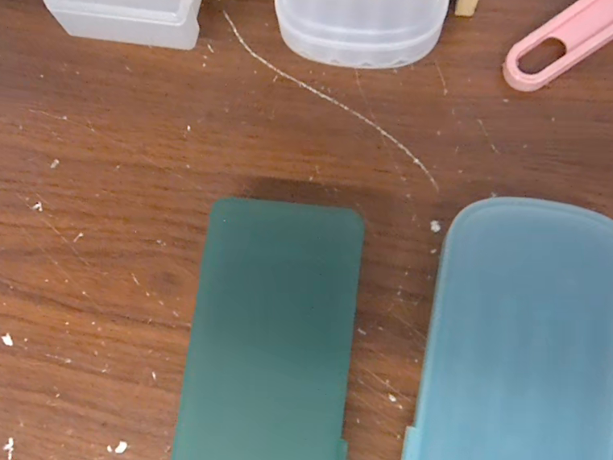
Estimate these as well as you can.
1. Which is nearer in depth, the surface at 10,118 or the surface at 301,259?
surface at 301,259
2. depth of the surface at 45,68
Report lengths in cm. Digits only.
30.4
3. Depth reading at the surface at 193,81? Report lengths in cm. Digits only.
29.6
